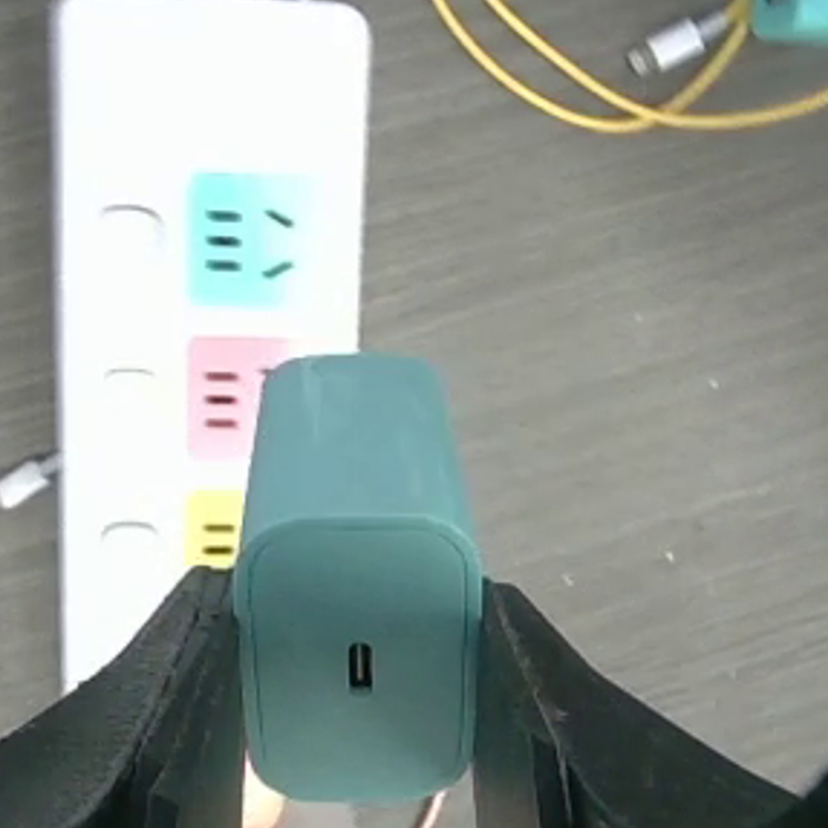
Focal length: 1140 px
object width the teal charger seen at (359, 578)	27 mm.
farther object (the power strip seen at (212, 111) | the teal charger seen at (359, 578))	The power strip.
